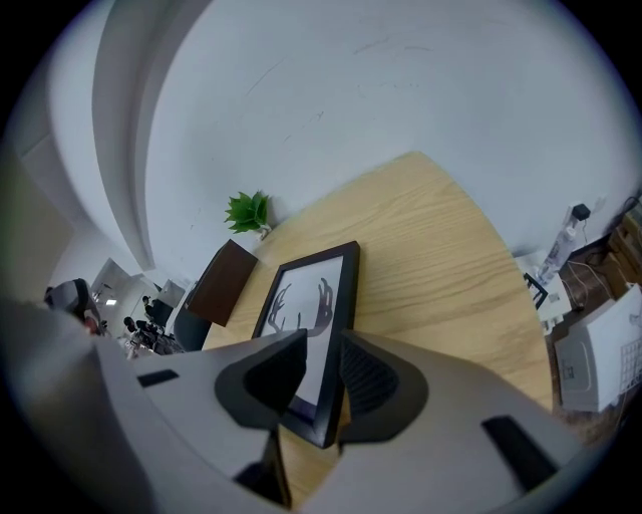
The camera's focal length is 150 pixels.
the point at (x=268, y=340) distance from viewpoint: 83 mm
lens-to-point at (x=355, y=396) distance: 77 mm
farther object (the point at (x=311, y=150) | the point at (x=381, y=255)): The point at (x=311, y=150)
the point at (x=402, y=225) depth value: 171 mm
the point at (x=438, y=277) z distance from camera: 113 mm
